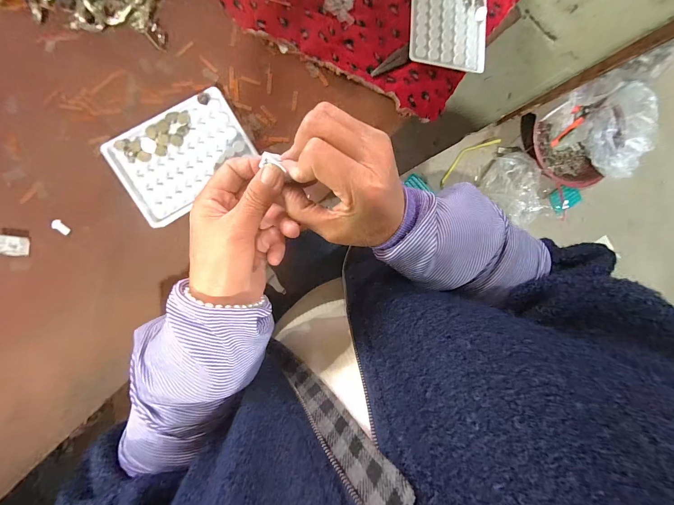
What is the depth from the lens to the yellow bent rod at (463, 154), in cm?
112.2
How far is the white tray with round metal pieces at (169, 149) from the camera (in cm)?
30.8
